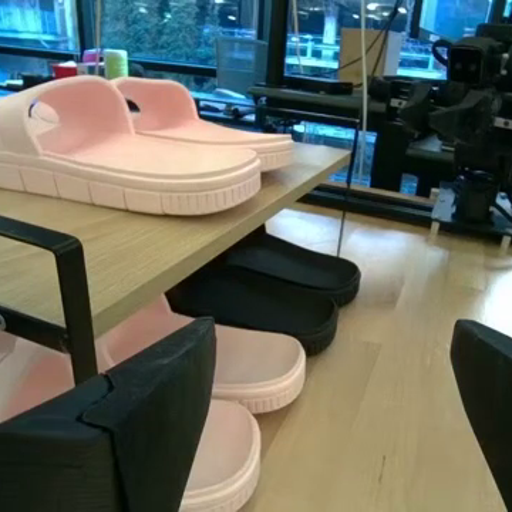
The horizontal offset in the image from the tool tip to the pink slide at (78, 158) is 14.6 centimeters left.
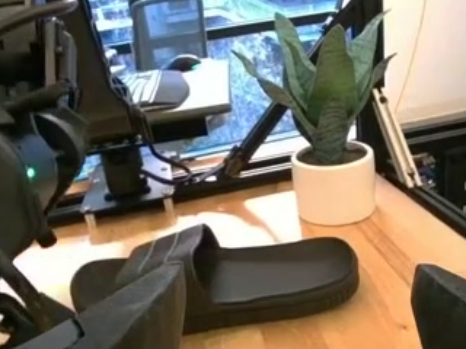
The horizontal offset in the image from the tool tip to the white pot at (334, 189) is 7.3 centimeters right.
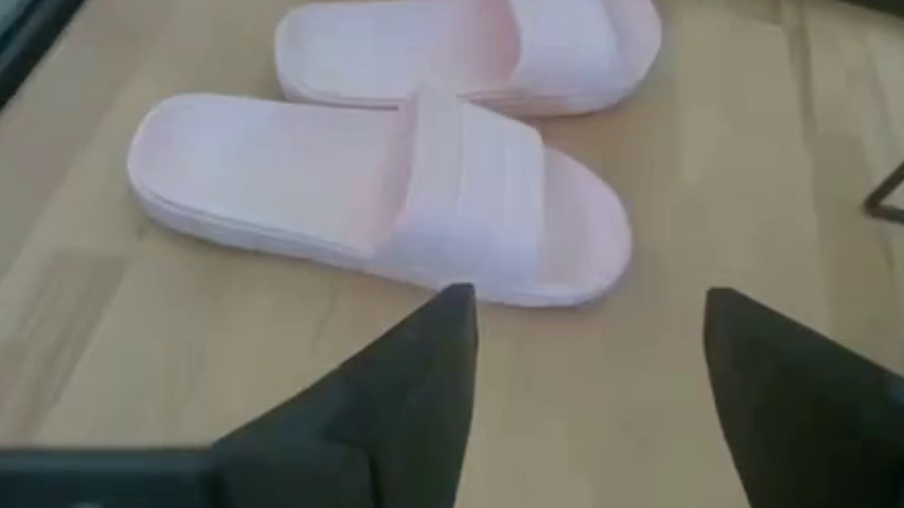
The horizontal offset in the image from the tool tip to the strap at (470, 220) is 4.1 centimeters left.
